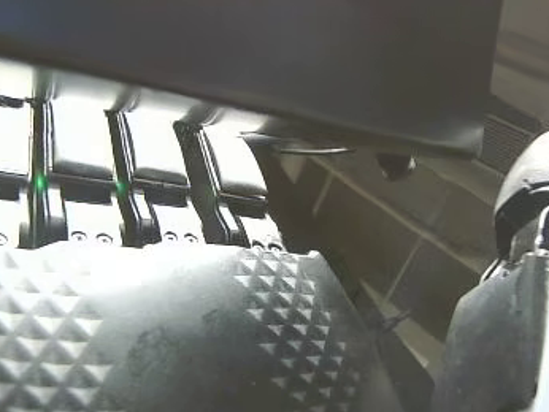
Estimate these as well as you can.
What's the distance from my viewpoint to pixel [525, 10]? Round it. -> 1.7 m.
Depth reading at pixel [429, 219]? Round it. -> 2.1 m.
In this picture, how far from the camera is pixel [513, 95]? Round it. -> 1.8 m.
Depth reading at pixel [513, 75]? Round it. -> 1.8 m.
Tell me the distance from the viewpoint to pixel [441, 300]. Round it. -> 2.2 m.
pixel [437, 203] further than 1 m from cam -> Yep.
What is the Euclidean distance between pixel [525, 10] and pixel [429, 219]? Round it. -> 0.8 m.
Q: distance between pixel [513, 75] and pixel [530, 2]? Round it. -> 0.2 m.
